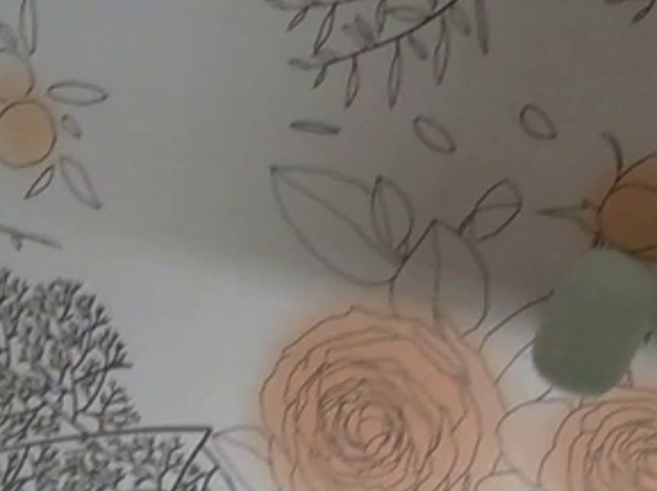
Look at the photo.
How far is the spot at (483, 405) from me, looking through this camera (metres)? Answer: The spot at (483, 405) sits about 0.137 m away.
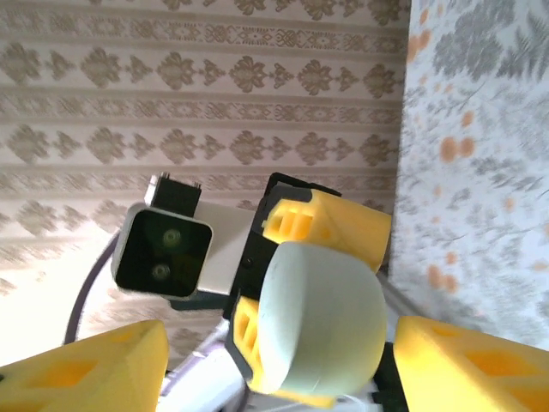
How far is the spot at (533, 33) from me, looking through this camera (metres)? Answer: The spot at (533, 33) sits about 0.362 m away.
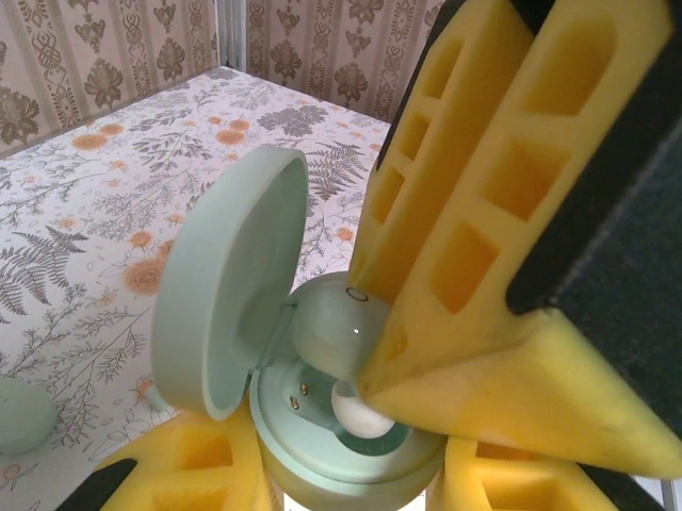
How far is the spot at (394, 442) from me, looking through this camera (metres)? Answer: The spot at (394, 442) sits about 0.067 m away.
